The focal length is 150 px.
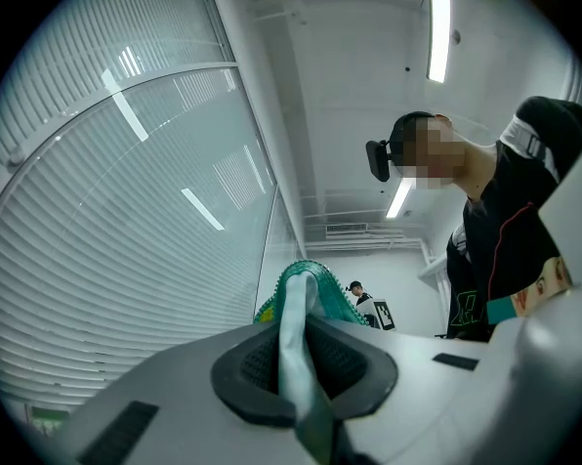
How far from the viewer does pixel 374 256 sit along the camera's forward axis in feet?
10.239

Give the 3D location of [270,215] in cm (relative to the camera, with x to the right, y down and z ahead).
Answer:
(-18.1, -14.8, 126.4)

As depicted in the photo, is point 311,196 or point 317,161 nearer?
point 317,161

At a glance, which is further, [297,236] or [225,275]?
[297,236]

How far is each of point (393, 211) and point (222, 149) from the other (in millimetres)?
2588

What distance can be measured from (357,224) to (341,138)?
1.675 m

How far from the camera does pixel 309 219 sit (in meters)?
3.430

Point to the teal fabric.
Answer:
[309,282]

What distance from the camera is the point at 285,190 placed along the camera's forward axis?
1.755 meters

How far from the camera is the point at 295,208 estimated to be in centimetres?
232.3

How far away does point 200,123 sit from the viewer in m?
0.500

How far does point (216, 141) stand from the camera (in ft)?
2.005

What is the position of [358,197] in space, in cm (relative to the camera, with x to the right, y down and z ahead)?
(136.5, -71.3, 279.3)

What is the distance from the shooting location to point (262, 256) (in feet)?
3.439

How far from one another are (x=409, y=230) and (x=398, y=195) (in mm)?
1709

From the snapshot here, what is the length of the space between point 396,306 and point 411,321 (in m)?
0.458

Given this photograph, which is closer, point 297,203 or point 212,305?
point 212,305

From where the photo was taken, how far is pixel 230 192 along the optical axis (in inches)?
29.12
